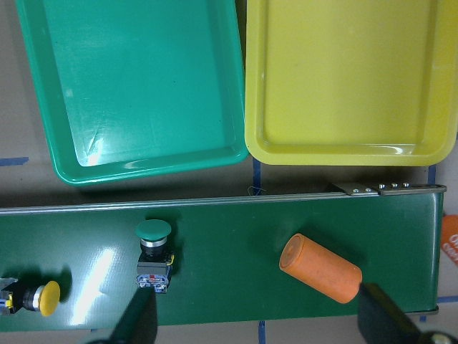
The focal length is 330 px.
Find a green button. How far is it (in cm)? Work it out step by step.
Position in the image: (152, 229)
Endpoints: (135, 230), (170, 230)
Apparent size = 170 - 135 = 35 px
Real size: about 3.8 cm
Depth = focal length * real size / apparent size = 330 * 3.8 / 35 = 35.8 cm
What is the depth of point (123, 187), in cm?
44.4
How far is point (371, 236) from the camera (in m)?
0.387
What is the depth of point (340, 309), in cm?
40.1
